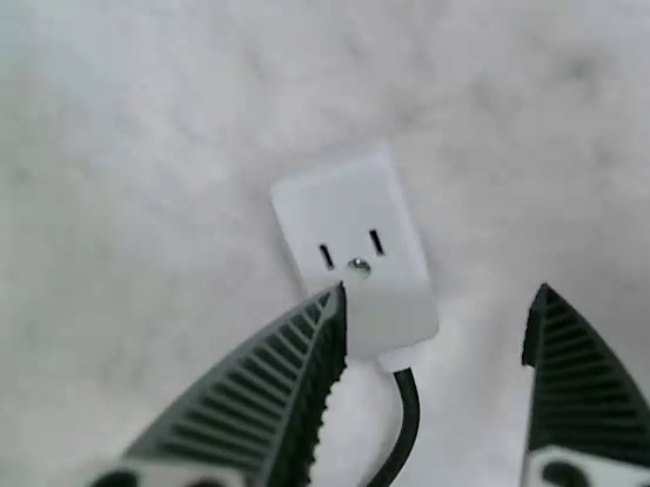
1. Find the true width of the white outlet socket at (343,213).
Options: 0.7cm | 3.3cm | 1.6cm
3.3cm
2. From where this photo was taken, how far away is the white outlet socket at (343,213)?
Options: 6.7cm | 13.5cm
13.5cm
